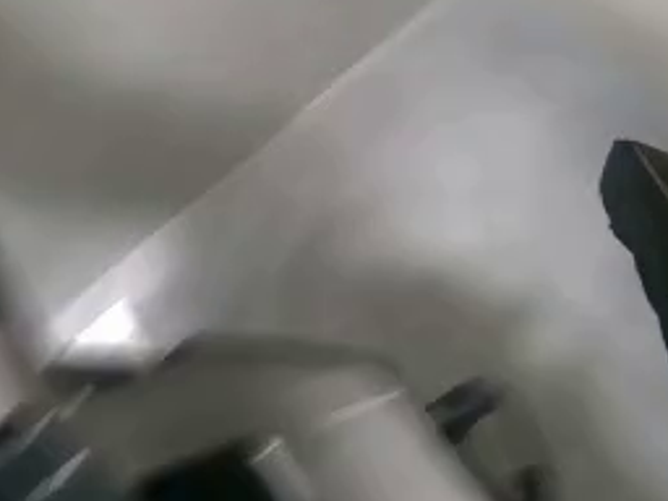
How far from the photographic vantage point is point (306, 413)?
618mm

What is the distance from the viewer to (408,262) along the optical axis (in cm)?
96.1

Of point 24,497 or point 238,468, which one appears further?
point 238,468

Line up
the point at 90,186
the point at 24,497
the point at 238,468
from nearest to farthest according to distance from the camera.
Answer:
the point at 24,497
the point at 238,468
the point at 90,186

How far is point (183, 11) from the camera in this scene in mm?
762

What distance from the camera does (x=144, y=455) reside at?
64.8 centimetres

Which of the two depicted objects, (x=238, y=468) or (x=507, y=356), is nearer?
(x=238, y=468)

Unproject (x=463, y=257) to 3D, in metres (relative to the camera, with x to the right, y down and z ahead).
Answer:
(0.135, 0.005, 0.944)

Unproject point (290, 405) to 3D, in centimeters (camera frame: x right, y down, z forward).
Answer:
(-3.3, 11.1, 62.4)

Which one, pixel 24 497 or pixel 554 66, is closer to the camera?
pixel 24 497

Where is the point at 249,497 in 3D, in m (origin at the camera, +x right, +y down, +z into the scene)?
(-0.062, 0.173, 0.612)

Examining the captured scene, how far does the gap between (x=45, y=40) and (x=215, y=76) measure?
0.628ft

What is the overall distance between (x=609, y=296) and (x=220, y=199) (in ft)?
1.430

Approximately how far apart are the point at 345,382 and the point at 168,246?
0.459m

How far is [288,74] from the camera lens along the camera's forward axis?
907 mm

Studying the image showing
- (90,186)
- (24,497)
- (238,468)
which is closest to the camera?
(24,497)

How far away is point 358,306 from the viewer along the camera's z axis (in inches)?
38.09

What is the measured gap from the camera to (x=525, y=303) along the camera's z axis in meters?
0.910

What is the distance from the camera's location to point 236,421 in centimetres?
63.3

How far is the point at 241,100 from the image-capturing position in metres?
0.895

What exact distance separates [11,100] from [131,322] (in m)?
0.383

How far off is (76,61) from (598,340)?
56.8 cm

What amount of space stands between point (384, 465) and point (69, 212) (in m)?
0.459
